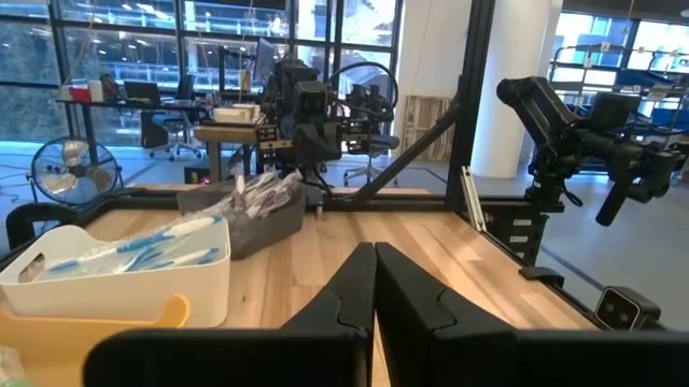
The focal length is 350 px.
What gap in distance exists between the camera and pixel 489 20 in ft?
2.236

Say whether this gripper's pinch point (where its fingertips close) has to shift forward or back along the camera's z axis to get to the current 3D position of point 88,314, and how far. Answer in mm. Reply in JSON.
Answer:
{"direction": "forward", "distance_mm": 201}

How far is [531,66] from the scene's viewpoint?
12.736ft

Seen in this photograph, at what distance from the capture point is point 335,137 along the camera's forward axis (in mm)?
513

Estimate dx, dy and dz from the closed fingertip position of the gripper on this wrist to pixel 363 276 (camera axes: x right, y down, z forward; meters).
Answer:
(-0.006, -0.001, -0.030)

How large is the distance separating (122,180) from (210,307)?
11.239ft

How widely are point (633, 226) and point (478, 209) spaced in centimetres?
359.3

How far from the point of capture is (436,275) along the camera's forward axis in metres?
0.512

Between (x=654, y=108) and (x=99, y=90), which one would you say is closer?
(x=99, y=90)

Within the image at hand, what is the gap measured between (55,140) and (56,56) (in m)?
1.632

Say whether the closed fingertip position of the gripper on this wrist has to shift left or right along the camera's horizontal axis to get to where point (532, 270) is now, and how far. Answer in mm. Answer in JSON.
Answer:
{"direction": "right", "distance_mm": 273}

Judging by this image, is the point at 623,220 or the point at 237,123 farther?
the point at 623,220

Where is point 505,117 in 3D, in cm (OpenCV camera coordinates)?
(184.5, -92.2, 403.5)

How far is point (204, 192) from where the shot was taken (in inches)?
22.94

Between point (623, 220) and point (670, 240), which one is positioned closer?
point (670, 240)

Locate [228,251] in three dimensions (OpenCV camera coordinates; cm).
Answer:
(-12.9, 5.9, 37.9)

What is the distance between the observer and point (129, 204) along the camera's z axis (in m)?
0.696

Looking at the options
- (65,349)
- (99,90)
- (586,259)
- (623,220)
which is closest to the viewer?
(65,349)

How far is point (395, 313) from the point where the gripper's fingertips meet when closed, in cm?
3.2

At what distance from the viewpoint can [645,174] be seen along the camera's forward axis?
2.061ft

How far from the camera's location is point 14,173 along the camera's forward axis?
334.3cm

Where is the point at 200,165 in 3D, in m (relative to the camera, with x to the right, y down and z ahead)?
(-1.078, -0.235, 2.566)

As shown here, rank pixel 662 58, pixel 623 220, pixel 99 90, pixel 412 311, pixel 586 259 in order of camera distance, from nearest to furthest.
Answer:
pixel 412 311, pixel 586 259, pixel 623 220, pixel 99 90, pixel 662 58

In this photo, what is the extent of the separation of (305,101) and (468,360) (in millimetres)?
514

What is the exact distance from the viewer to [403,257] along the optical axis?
0.304ft

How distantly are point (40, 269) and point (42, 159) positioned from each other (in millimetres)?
3303

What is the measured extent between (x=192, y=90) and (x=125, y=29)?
3.141ft
